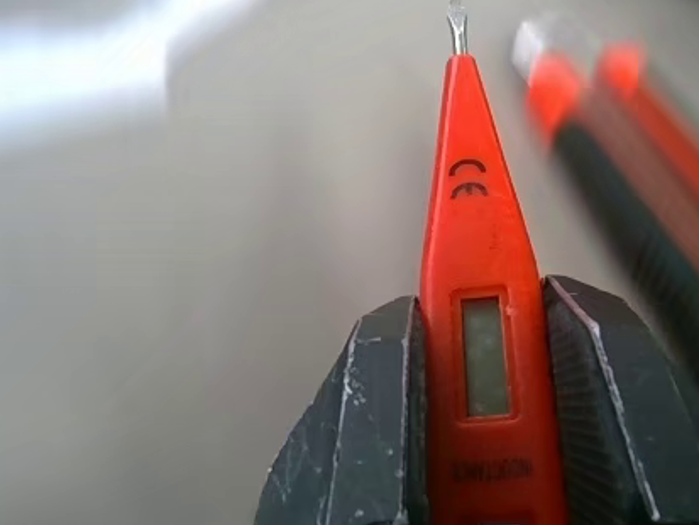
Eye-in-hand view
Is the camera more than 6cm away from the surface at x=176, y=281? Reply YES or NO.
YES
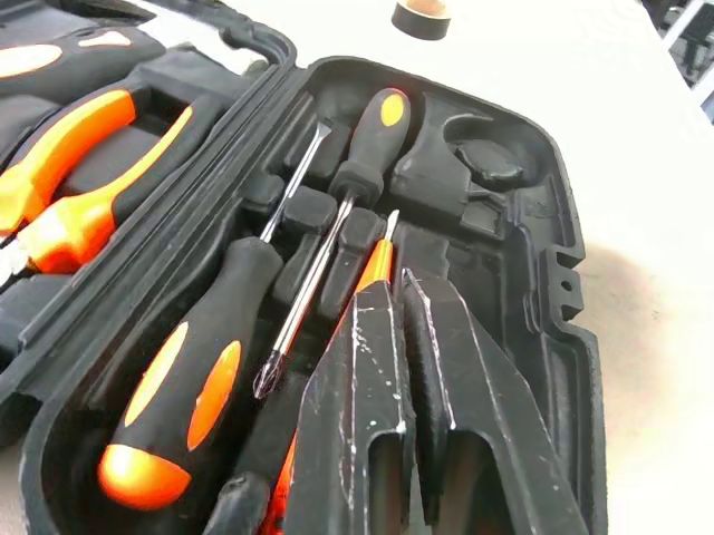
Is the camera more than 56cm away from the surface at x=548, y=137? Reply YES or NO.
NO
